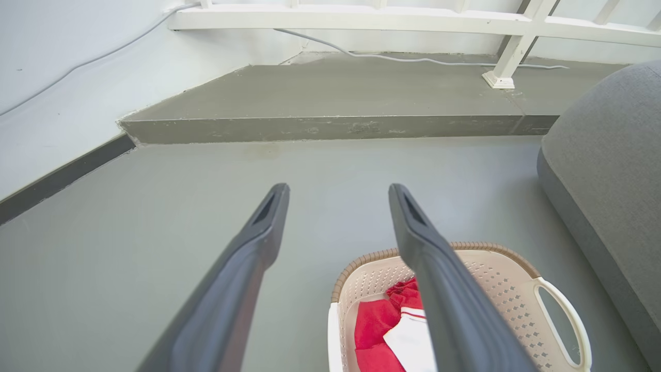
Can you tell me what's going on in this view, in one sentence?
A gripper is held above a grey floor near a beige basket with red and white fabric inside, with a grey cushioned piece on the right and a white railing along a raised ledge at the back.

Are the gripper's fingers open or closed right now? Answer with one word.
Open

How far does the camera sit from the white railing at (361,18), in inches?
The white railing at (361,18) sits 21.9 inches from the camera.

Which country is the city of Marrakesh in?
Morocco

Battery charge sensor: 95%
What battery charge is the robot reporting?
95%

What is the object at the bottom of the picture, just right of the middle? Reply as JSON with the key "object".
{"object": "basket"}

